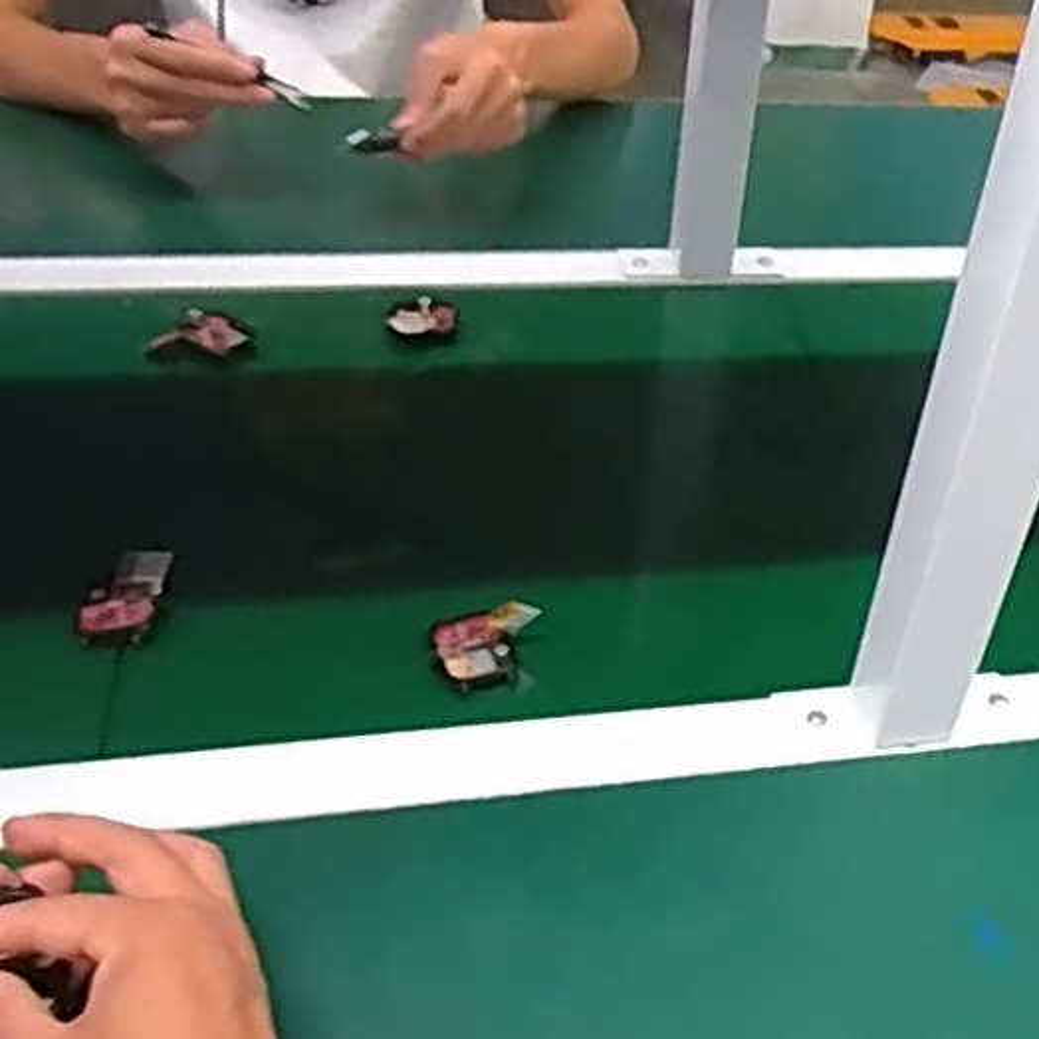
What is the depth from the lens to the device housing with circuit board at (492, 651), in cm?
60.6
